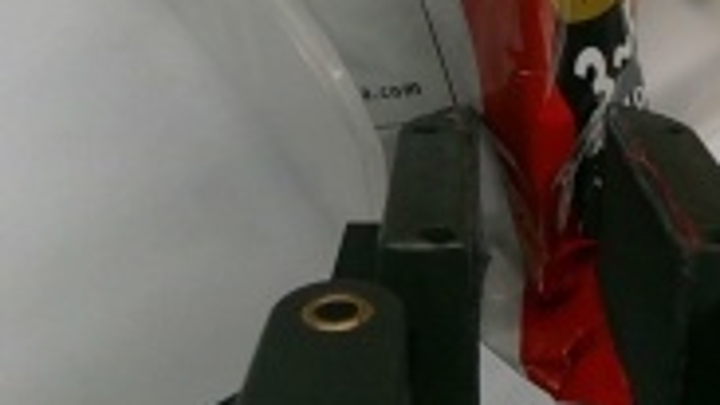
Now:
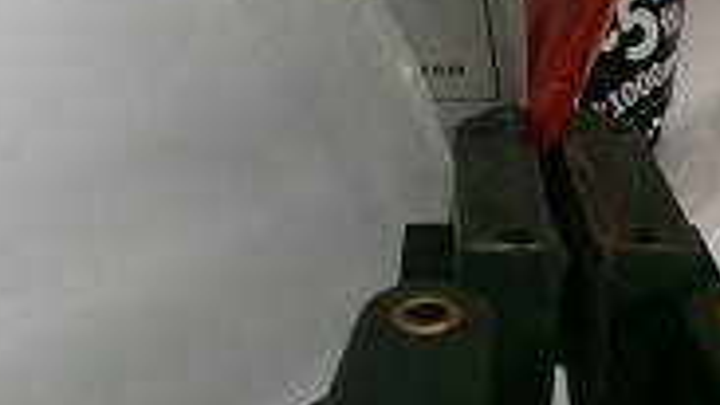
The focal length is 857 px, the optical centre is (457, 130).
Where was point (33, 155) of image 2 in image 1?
[18, 199]
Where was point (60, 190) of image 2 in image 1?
[45, 229]
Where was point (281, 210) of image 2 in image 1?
[250, 231]
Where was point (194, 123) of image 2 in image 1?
[165, 158]
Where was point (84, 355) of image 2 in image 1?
[76, 377]
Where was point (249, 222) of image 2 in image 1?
[222, 243]
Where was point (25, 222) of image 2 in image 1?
[14, 260]
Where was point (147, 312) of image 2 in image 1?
[132, 333]
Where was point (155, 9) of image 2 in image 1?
[122, 58]
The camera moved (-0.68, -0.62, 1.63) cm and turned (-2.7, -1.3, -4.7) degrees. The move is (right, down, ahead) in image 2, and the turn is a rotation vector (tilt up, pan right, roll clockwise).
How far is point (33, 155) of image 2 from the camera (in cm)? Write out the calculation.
Same point in image 1: (18, 199)
Lens distortion: small
With the camera's turn undone = (18, 199) rotated by (2.7, 1.3, 4.7) degrees = (41, 123)
Shift in y = 123 - 155 = -32 px
Pixels from centre = 123 - 130 = -7 px
Depth = (focal length · move down - pixels from centre · move ahead) / shift = (857 · (-0.62) - (-7) · 1.63) / (-32) = (-531.34 - (-11.41)) / (-32) = -519.93 / (-32) = 16.2 cm
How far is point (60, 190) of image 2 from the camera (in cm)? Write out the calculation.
Same point in image 1: (45, 229)
Lens distortion: small
With the camera's turn undone = (45, 229) rotated by (2.7, 1.3, 4.7) degrees = (65, 155)
Shift in y = 155 - 190 = -35 px
Pixels from centre = 155 - 130 = 25 px
Depth = (focal length · move down - pixels from centre · move ahead) / shift = (857 · (-0.62) - 25 · 1.63) / (-35) = (-531.34 - 40.75) / (-35) = -572.09 / (-35) = 16.3 cm
